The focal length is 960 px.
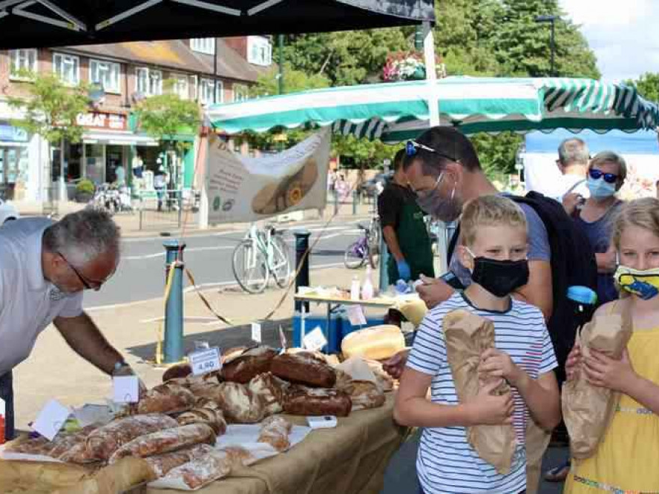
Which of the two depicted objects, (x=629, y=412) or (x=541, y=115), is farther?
(x=541, y=115)

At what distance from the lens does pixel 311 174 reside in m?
10.8

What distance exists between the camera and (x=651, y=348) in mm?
3067

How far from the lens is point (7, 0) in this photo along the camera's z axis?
5821 mm

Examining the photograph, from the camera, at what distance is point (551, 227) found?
3711 millimetres

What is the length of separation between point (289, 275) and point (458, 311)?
13044 mm

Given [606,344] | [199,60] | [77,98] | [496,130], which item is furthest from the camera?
[199,60]

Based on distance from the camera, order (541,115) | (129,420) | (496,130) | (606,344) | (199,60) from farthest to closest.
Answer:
1. (199,60)
2. (496,130)
3. (541,115)
4. (129,420)
5. (606,344)

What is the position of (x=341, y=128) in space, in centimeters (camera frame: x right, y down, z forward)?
(15, -145, 1176)

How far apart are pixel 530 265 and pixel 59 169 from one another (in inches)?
1689

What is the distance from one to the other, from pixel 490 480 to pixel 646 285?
805 millimetres

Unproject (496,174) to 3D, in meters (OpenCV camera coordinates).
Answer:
(6.70, -2.91, 38.44)

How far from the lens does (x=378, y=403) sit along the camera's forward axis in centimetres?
447

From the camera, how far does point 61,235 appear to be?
3752 mm

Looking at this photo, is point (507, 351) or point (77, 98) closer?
point (507, 351)

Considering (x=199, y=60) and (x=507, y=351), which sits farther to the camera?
(x=199, y=60)

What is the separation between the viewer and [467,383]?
282 cm

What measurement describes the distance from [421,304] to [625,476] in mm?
4821

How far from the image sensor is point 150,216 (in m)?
35.1

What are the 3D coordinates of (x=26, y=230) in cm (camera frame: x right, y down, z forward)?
(-125, -7, 396)

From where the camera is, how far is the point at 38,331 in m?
4.25

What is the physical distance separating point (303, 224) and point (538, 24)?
41336 millimetres

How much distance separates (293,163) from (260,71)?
170 ft
